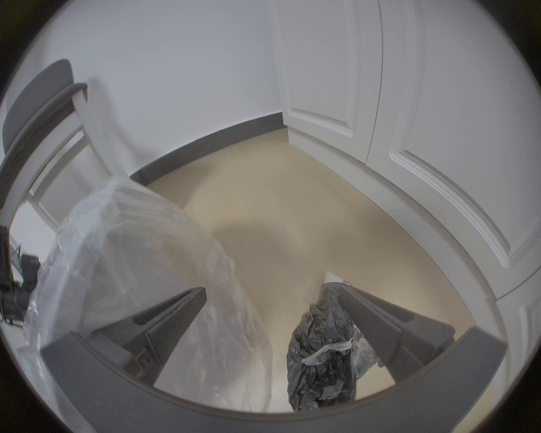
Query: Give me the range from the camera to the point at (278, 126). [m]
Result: Roughly 0.73 meters from the viewpoint.
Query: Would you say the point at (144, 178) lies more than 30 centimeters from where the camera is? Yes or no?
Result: yes
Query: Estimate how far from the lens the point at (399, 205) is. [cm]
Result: Around 25 centimeters.
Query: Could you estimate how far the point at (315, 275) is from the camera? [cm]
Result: 25 centimeters or so.
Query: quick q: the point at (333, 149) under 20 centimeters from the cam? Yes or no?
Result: no
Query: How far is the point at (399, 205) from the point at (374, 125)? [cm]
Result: About 18 centimeters.
